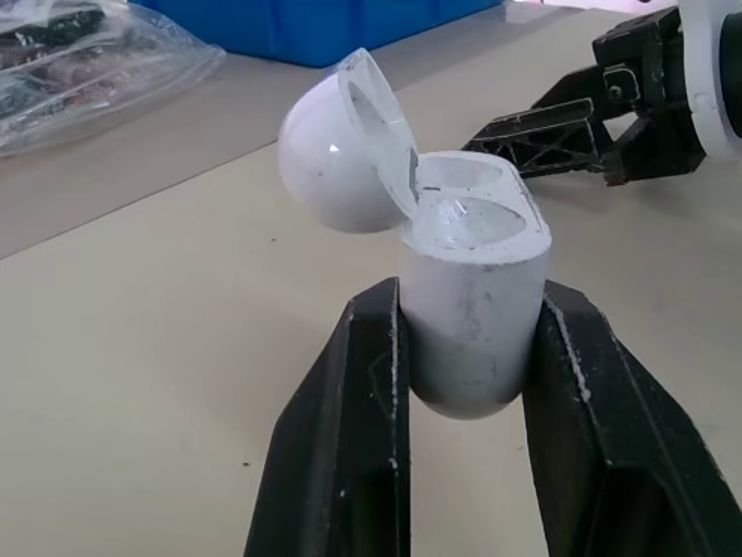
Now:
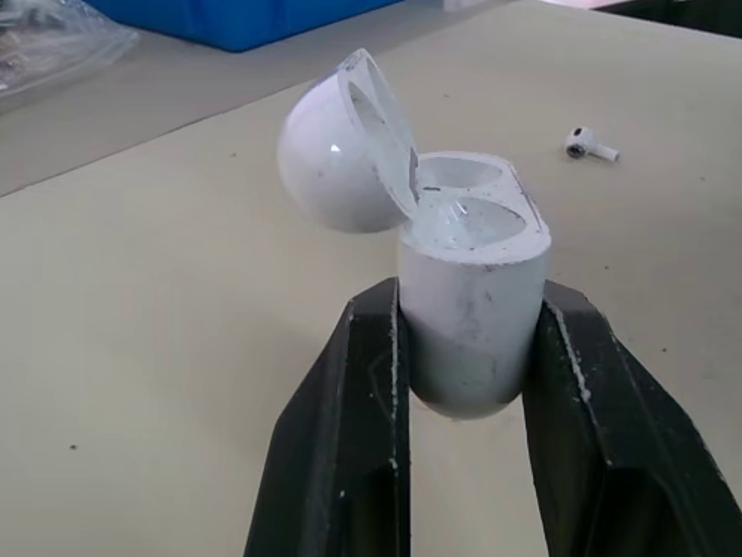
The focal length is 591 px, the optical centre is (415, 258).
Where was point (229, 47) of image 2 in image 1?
[310, 63]
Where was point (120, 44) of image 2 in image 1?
[208, 62]
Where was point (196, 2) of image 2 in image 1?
[278, 19]
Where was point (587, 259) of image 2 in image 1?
[736, 256]
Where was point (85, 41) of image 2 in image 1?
[177, 59]
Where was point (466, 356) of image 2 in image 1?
on the gripper
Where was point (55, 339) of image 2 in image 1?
[207, 347]
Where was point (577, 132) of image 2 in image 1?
hidden
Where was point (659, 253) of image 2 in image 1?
out of view
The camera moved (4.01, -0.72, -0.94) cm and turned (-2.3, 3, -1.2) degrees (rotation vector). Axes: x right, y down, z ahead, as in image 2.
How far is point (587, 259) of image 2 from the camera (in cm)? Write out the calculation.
Match in image 1: (736, 256)
Lens distortion: small
With the camera's turn undone = (736, 256) rotated by (2.3, -3, 1.2) degrees = (697, 239)
Shift in x = 697 - 587 = 110 px
Pixels from centre = 697 - 415 = 282 px
Depth = (focal length * move right - pixels from centre * move ahead) / shift = (591 * 4.01 - 282 * (-0.94)) / 110 = (2369.91 - (-265.08)) / 110 = 2634.99 / 110 = 24.0 cm
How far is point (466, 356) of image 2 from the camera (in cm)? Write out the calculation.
Match in image 1: it moves with the camera, so can't triangulate
Estimated depth ≈ 7.6 cm
